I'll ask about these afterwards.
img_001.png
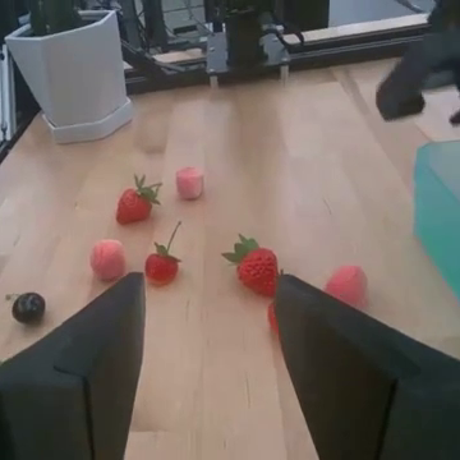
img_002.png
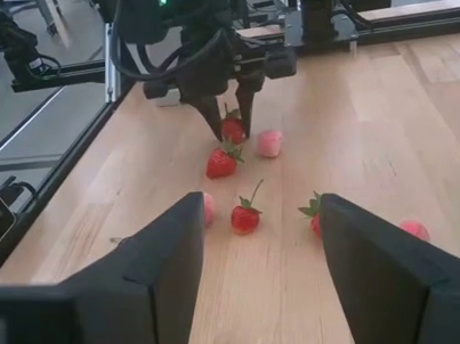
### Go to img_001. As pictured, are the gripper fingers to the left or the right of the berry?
right

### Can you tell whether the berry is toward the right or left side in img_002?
right

